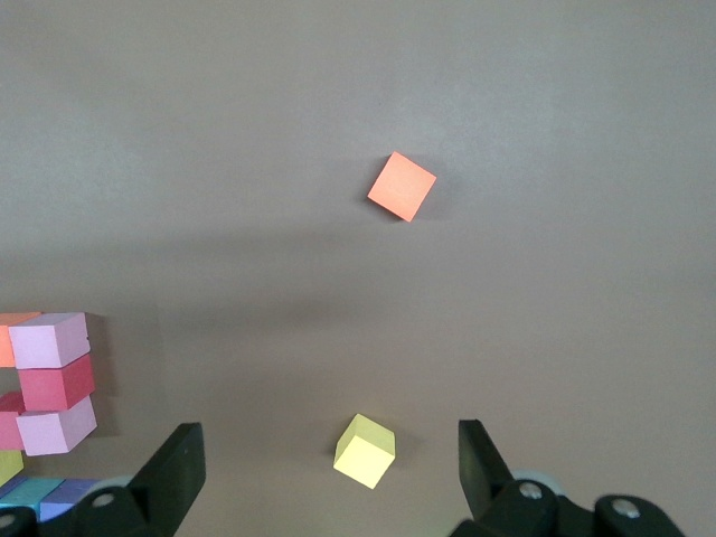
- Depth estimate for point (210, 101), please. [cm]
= 55.6
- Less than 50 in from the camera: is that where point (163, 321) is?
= Yes
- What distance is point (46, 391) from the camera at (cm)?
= 57.5
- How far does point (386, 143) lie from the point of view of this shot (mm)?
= 557
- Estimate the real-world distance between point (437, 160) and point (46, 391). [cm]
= 60.3
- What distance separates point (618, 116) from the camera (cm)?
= 53.9
